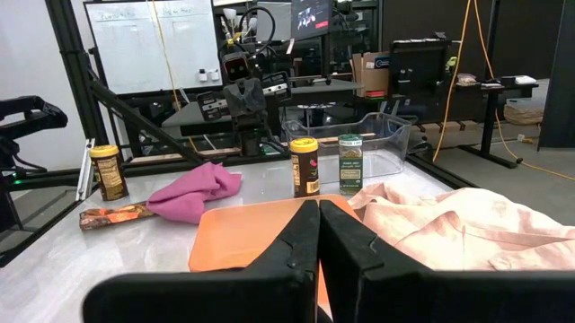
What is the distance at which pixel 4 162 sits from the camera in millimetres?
638

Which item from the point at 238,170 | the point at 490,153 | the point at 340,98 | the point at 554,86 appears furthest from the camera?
the point at 490,153

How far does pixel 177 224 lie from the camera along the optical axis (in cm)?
48.4

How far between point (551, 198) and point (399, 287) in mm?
2799

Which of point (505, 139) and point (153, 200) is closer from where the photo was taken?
point (153, 200)

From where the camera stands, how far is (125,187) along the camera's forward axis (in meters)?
0.62

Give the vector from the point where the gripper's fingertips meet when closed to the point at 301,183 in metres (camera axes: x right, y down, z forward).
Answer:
(0.006, 0.017, 0.416)

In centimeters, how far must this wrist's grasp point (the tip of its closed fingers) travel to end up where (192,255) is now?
22.7

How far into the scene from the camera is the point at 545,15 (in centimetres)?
207.1

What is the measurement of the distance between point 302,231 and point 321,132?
0.57m

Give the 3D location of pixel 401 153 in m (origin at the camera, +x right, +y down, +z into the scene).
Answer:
(0.231, -0.021, 0.620)

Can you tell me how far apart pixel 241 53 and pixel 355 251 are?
0.57 metres

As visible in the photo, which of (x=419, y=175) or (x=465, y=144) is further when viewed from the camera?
(x=465, y=144)

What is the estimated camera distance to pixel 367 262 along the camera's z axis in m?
0.06

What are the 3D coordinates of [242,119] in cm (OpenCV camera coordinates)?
(-12.4, -10.9, 72.5)

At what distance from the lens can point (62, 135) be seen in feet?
7.58

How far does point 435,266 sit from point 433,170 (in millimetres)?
342

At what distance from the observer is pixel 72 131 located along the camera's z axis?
2331 millimetres

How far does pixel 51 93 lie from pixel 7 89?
26.4 centimetres

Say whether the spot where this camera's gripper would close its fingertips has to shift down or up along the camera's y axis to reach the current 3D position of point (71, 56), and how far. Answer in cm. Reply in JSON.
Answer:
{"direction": "up", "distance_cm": 24.9}

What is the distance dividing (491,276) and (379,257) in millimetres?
30

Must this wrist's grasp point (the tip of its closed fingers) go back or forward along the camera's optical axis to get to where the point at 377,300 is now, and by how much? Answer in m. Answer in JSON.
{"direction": "back", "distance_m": 0.057}

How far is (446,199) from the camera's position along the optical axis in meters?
0.44

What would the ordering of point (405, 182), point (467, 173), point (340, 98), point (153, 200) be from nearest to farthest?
point (153, 200), point (405, 182), point (340, 98), point (467, 173)

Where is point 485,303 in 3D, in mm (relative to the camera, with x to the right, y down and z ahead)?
(24, 17, 35)

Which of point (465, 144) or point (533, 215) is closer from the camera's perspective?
point (533, 215)

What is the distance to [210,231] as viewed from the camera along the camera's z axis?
1.192 feet
